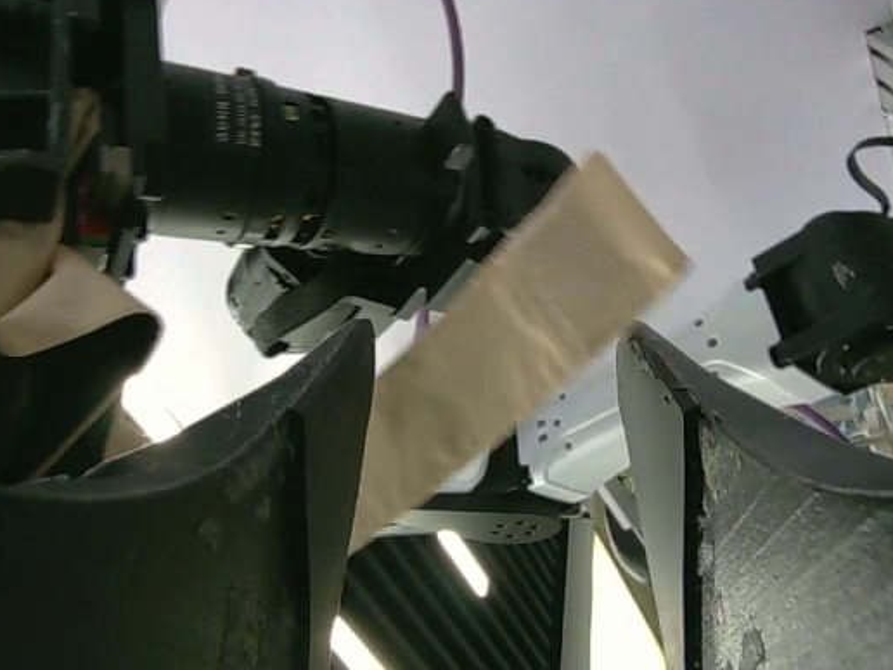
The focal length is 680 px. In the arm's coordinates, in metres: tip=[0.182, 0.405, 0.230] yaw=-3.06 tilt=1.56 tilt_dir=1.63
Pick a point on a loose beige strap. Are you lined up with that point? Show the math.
Loose beige strap: at (507, 296)
Going straight down, the gripper lands at: (628, 300)
Offset right in the image ≈ -0.001 m
Offset up in the image ≈ -0.009 m
Image right, in the arm's axes = (cos(yaw), sin(yaw)) = (cos(-3.06), sin(-3.06)) = (-0.997, -0.082)
Image up, in the arm's axes = (-sin(yaw), cos(yaw)) = (0.082, -0.997)
Move = offset right × image right + offset up × image up = -0.001 × (-0.997, -0.082) + (-0.009) × (0.082, -0.997) = (0.000, 0.009) m
Target = tip + move = (0.182, 0.405) + (0.000, 0.009) = (0.182, 0.414) m
Length of the move = √(0.000² + 0.009²) = 0.009 m
Lined up (within 0.02 m)? 0.009 < 0.02, so yes
